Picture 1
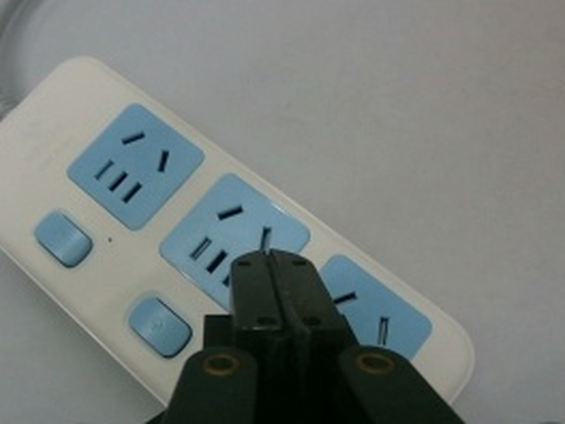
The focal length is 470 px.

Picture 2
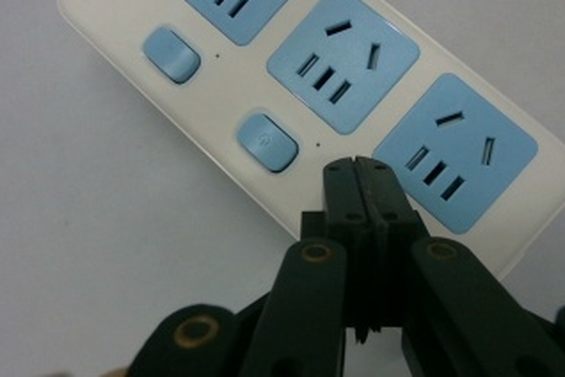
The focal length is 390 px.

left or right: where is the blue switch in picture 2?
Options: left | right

left

